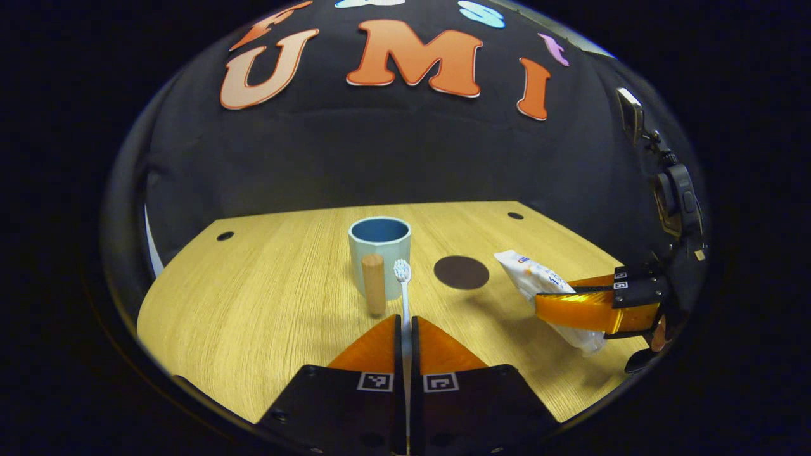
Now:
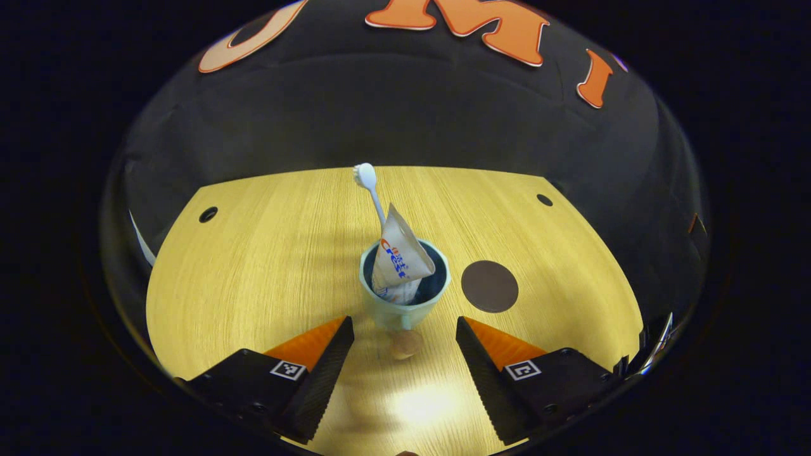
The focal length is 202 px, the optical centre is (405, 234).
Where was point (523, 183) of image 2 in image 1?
[494, 207]
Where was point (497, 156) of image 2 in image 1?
[463, 187]
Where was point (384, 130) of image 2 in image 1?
[368, 173]
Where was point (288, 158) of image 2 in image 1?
[296, 197]
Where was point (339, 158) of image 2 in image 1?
[337, 199]
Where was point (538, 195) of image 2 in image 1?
[509, 213]
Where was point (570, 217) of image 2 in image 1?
[543, 224]
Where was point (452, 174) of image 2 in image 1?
[428, 207]
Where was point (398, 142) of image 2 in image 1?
[380, 182]
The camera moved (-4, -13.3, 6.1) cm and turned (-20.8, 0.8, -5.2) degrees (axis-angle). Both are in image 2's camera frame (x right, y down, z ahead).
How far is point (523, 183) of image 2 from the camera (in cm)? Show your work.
Match in image 1: (494, 207)
Lens distortion: too large to triangulate
Estimated depth ≈ 54.6 cm
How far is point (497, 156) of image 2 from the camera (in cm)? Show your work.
Match in image 1: (463, 187)
Lens distortion: too large to triangulate
Estimated depth ≈ 47.7 cm
